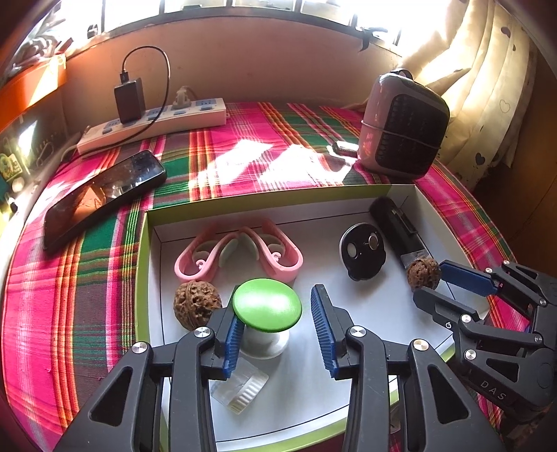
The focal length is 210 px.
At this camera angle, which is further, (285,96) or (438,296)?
(285,96)

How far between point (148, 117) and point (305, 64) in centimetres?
33.6

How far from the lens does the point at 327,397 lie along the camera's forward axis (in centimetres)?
9.8

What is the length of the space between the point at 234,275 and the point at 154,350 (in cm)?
7.9

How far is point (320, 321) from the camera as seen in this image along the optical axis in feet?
0.303

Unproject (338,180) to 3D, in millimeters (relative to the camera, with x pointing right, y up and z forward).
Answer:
(67, 62, 226)

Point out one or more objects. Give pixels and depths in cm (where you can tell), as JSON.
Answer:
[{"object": "charger", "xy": [153, 122], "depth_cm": 23.4}, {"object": "green-topped knob", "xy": [267, 308], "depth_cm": 9.6}, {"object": "walnut", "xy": [197, 304], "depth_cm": 10.2}, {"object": "pink curved clip", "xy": [266, 252], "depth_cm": 13.3}, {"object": "phone", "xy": [104, 195], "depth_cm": 15.8}, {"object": "clear cap", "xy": [240, 386]}]

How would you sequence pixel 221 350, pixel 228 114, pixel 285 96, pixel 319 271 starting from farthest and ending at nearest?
pixel 285 96, pixel 228 114, pixel 319 271, pixel 221 350

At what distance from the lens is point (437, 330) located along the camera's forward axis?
0.418ft

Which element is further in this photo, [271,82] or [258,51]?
[271,82]

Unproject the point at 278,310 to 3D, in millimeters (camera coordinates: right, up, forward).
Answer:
(0, -35, 97)

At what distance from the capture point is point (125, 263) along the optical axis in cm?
13.3

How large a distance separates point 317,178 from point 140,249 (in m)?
0.183

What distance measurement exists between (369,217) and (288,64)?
0.384 meters

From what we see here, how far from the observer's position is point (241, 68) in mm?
335

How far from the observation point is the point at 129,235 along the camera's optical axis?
0.148m

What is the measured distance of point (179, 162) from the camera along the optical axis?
213 mm

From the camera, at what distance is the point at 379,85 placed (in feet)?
0.571
